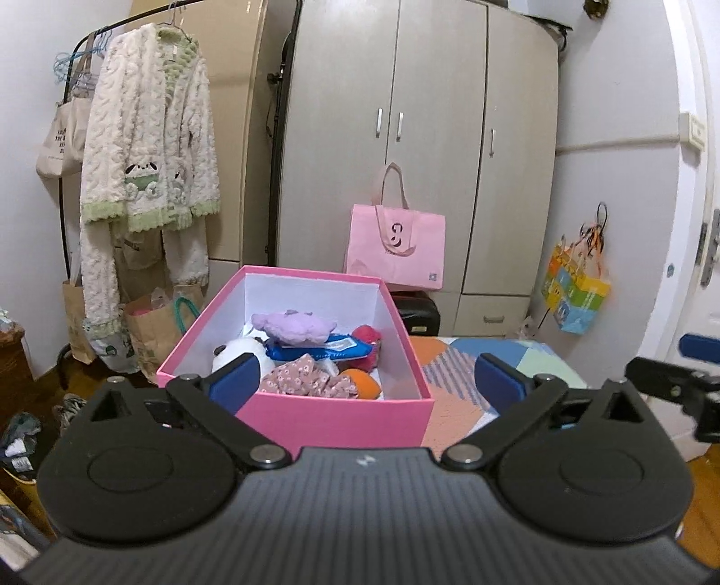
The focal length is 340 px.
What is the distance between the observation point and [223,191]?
1.18 m

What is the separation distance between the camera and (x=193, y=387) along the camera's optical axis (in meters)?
0.09

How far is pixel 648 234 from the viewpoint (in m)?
0.68

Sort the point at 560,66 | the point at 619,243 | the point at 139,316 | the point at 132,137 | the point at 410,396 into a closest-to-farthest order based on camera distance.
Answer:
the point at 410,396, the point at 132,137, the point at 619,243, the point at 139,316, the point at 560,66

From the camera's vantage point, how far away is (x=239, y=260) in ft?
4.16

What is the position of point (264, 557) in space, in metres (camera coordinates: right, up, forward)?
(-0.014, -0.040, 0.034)

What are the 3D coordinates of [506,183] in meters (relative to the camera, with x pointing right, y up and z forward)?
(0.543, 0.356, 1.161)

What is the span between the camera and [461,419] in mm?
360

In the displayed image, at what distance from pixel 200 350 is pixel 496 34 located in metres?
1.39

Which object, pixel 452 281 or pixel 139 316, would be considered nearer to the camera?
pixel 139 316

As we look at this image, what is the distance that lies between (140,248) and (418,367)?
1314mm

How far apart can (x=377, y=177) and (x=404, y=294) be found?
1.346ft

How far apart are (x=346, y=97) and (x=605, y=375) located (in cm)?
123.1

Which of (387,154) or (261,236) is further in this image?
(261,236)

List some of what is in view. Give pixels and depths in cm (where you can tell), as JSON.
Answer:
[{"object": "orange ball", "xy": [360, 384]}, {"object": "fuzzy lilac plush", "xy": [293, 325], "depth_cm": 32.9}, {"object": "pink box", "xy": [335, 420], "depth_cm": 21.6}, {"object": "crumpled floral fabric", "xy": [305, 380], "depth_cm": 29.8}, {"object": "red plush", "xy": [366, 334], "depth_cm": 43.5}, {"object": "glossy blue packet", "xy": [323, 350]}]

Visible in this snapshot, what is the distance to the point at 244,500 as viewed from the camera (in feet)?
0.15

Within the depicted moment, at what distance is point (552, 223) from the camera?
121.2cm

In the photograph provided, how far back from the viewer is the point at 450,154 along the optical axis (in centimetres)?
111.2
